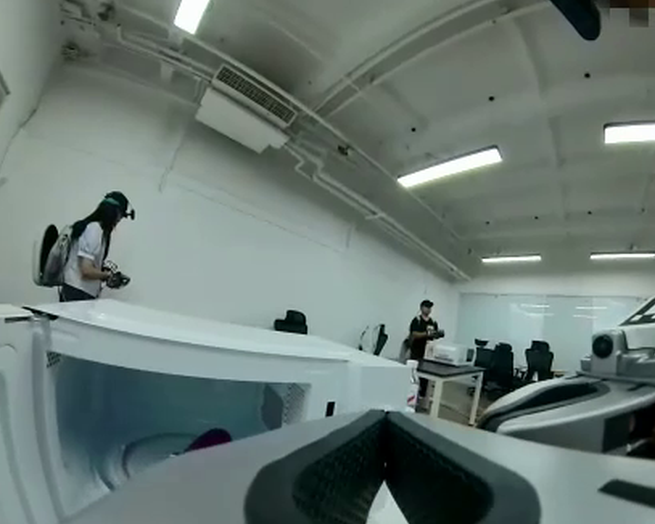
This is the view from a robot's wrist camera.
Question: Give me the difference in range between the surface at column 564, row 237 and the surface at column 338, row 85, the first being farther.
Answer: About 1.53 m

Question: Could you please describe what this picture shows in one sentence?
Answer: A wide-angle view of a white-walled room shows an open white appliance with a purple item inside, two people standing further back, and a table and black chairs in the distance.

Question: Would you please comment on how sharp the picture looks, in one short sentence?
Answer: The picture is rather soft, with little fine detail in the background.

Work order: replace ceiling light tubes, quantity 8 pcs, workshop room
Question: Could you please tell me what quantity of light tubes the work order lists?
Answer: The work order lists 8 pcs.

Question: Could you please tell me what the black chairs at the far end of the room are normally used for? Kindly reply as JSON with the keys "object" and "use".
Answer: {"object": "black chair", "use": "sitting on"}

